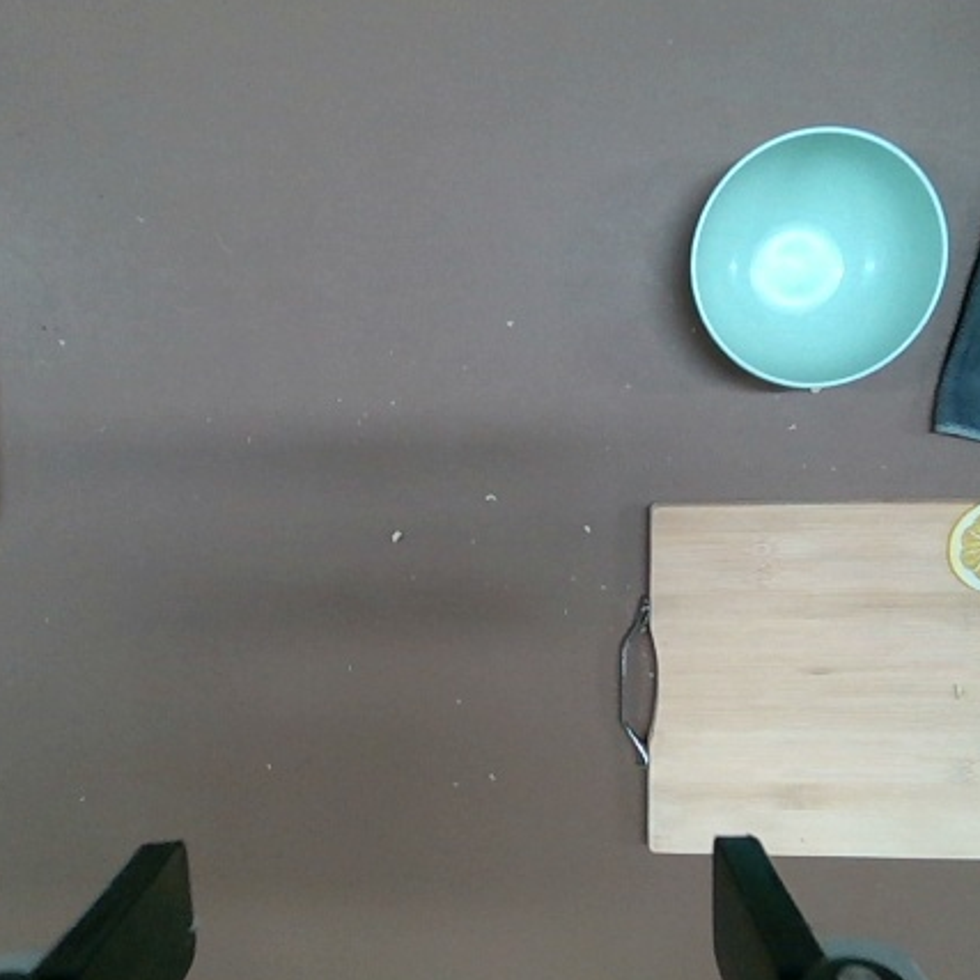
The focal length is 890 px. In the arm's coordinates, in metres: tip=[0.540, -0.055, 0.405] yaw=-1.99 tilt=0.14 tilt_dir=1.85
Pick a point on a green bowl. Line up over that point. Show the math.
Green bowl: pixel (820, 239)
Where the gripper would land: (557, 491)
Gap right in the image ≈ 0.150 m
Gap up in the image ≈ 0.148 m
Image right, in the arm's axes = (cos(yaw), sin(yaw)) = (cos(-1.99), sin(-1.99)) = (-0.407, -0.913)
Image up, in the arm's axes = (-sin(yaw), cos(yaw)) = (0.913, -0.407)
Move = gap right * image right + gap up * image up = 0.150 * (-0.407, -0.913) + 0.148 * (0.913, -0.407) = (0.074, -0.197) m
New position = tip + move = (0.540, -0.055) + (0.074, -0.197) = (0.614, -0.252) m
Length of the move = sqrt(0.074^2 + (-0.197)^2) = 0.210 m
Lined up before moving (within 0.02 m)? 0.210 >= 0.02, so no
